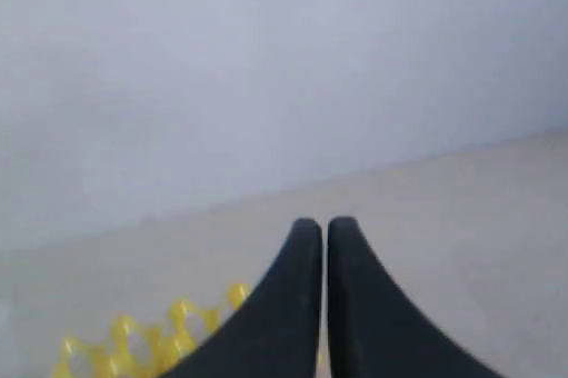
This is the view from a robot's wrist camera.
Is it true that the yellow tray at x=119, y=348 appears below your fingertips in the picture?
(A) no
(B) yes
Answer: (B)
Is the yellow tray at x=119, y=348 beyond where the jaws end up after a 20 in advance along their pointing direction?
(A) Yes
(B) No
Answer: (B)
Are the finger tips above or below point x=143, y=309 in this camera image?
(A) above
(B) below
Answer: (A)
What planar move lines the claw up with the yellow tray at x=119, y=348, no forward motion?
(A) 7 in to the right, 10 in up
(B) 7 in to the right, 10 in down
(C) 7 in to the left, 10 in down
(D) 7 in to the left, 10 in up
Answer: (C)
